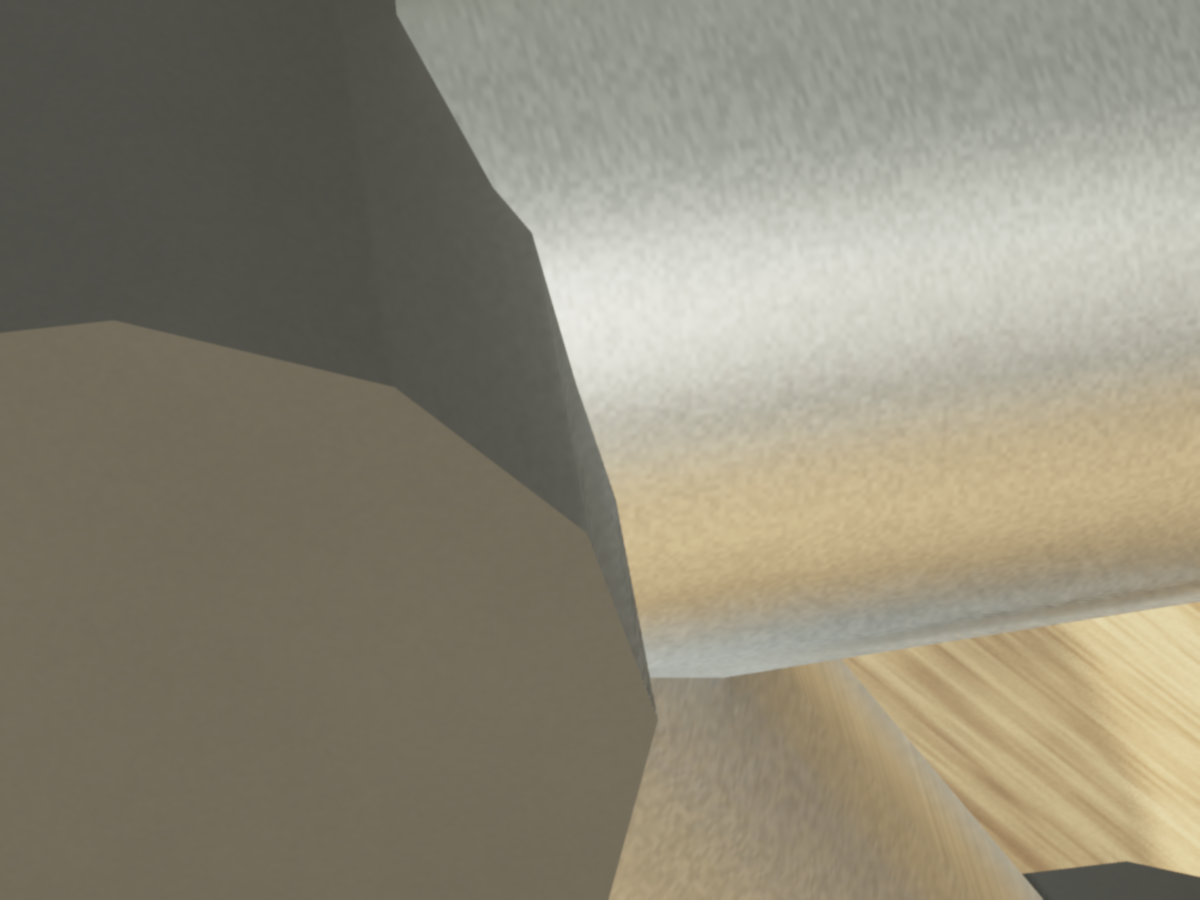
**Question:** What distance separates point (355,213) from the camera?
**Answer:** around 382 mm

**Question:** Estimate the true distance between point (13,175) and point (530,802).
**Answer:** around 69 mm

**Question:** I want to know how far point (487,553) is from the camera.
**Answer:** around 381 mm

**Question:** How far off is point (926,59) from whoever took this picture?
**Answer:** around 421 mm

